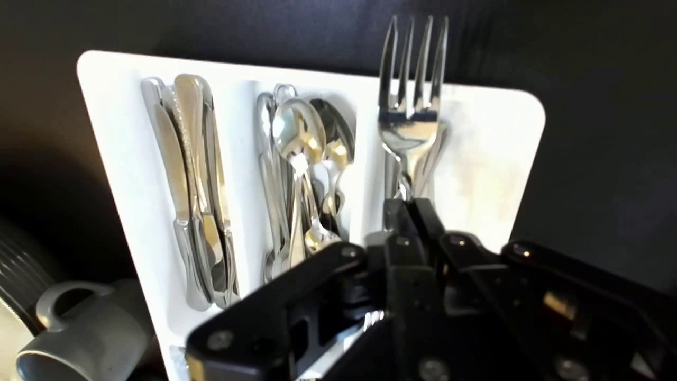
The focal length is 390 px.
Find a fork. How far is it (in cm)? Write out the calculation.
Pixel: (408, 120)
Endpoints: (378, 103), (439, 110)
Size in the image = √((439 − 378)² + (110 − 103)²) = 61 px
True size ≈ 2.7 cm
Depth = focal length × true size ÷ size in the image = 390 × 2.7 ÷ 61 = 17.3 cm
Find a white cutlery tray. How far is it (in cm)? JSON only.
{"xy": [494, 117], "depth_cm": 24.4}
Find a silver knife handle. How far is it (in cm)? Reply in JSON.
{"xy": [196, 292], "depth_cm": 39.1}
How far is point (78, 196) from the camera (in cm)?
37.3
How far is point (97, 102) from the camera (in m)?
0.26
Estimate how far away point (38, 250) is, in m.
0.39
